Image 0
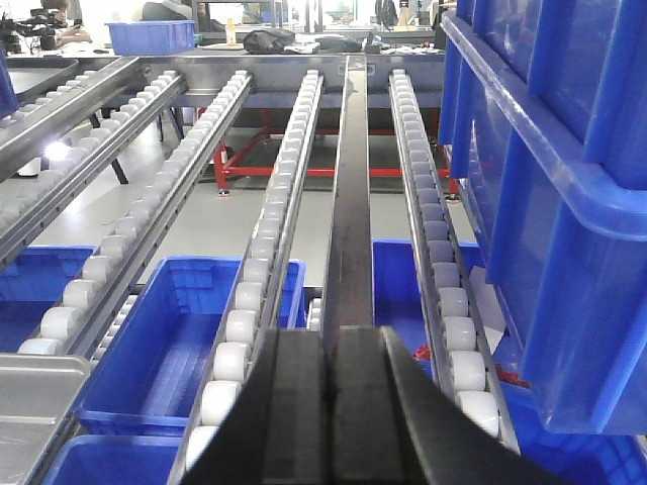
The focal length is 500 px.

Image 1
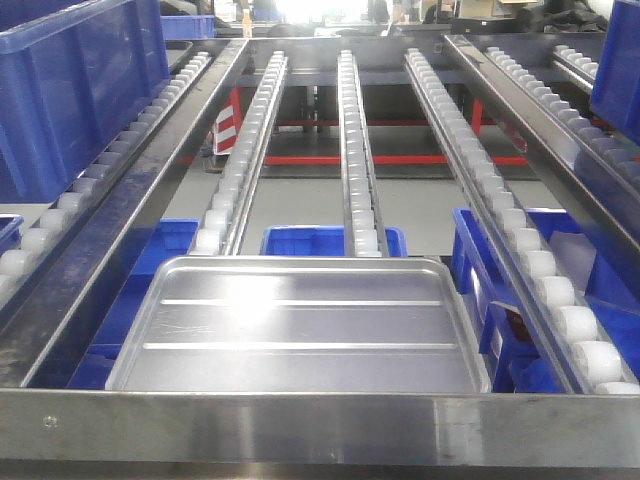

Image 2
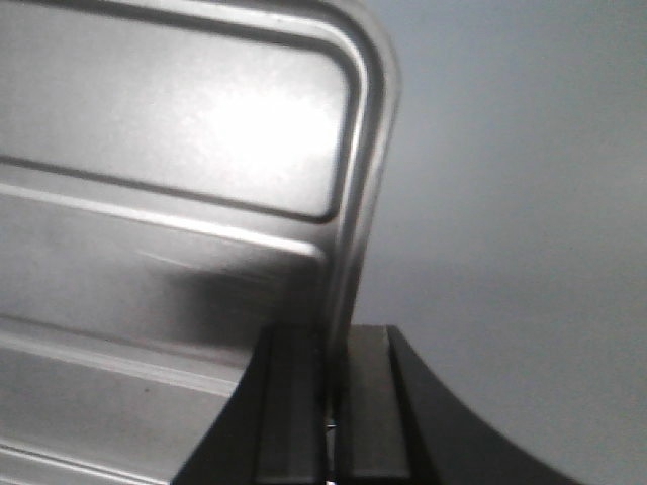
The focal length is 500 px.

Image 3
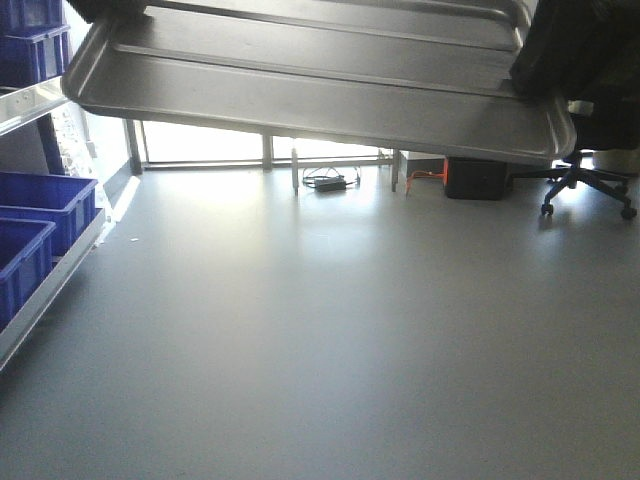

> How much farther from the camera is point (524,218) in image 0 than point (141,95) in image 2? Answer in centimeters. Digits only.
23.8
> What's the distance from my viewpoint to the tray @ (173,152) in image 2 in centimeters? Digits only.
11.4
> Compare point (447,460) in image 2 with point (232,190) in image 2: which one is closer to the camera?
point (447,460) in image 2
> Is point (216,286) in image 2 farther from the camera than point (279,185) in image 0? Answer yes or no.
no
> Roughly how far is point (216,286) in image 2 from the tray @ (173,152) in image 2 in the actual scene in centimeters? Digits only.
3.3
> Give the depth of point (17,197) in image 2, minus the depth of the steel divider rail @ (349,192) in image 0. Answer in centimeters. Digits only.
-43.1
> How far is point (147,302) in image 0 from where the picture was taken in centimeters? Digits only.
101.2
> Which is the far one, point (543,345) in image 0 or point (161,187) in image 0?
point (161,187) in image 0
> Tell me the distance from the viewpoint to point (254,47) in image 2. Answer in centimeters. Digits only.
10.8
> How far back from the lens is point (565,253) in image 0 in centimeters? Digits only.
27.0
